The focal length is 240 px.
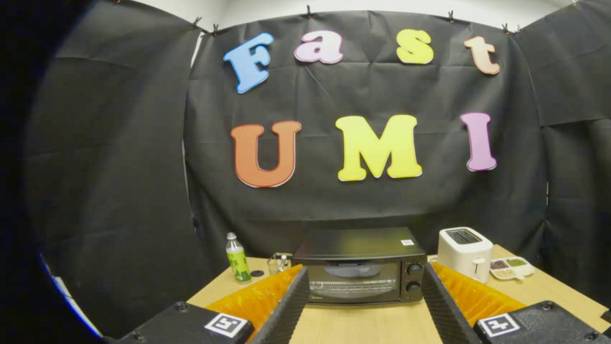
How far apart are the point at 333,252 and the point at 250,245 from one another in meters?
0.558

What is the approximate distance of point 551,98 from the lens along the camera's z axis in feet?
2.008

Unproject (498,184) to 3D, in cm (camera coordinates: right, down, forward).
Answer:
(84.9, 5.6, 78.8)

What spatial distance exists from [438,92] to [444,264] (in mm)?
853

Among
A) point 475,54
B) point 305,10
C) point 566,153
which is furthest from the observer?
point 305,10

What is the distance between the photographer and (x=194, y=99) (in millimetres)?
1017

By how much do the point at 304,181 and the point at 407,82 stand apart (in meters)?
0.687

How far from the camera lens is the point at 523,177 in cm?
75.2

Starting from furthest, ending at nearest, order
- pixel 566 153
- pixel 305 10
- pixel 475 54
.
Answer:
1. pixel 305 10
2. pixel 475 54
3. pixel 566 153

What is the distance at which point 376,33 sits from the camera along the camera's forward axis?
0.958 metres

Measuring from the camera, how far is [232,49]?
106.4 centimetres

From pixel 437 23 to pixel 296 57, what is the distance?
81.6 cm

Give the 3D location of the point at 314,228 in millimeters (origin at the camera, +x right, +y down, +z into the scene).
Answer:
(28, 253, 912)

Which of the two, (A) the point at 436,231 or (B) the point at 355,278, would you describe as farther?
(A) the point at 436,231

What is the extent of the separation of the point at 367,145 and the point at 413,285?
64.9cm

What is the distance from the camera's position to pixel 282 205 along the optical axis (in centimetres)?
94.7

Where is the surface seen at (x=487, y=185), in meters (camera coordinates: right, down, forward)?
(0.785, 0.063, 0.800)

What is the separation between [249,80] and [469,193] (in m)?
1.173

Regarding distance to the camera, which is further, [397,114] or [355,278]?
[397,114]

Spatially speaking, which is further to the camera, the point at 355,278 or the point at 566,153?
the point at 566,153

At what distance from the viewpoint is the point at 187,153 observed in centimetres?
100.8

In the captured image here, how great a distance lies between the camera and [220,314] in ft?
0.249

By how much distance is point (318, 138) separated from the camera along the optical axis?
3.179ft
